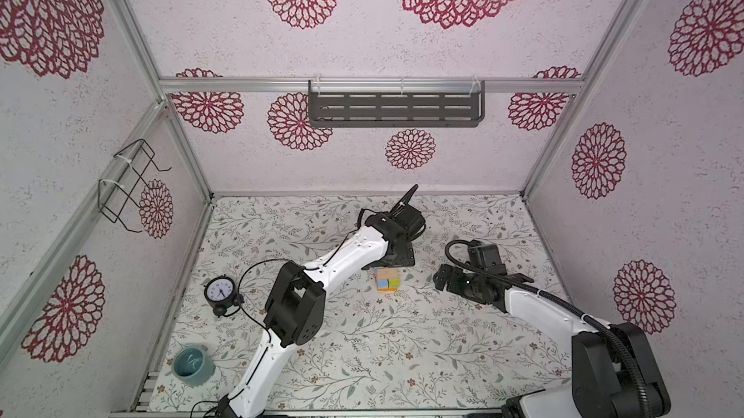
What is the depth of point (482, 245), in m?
0.728
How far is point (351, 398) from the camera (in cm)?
80.5
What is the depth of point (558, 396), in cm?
55.3
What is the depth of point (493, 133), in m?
1.102
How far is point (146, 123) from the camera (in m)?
0.899
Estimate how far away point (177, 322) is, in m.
0.933
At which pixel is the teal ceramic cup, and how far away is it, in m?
(190, 363), 0.842 m
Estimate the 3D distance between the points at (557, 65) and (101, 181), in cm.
117.7
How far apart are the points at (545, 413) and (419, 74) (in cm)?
84.4
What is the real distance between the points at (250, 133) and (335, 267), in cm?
68.5
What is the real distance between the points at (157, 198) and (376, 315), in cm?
71.3
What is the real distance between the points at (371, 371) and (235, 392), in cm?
34.2
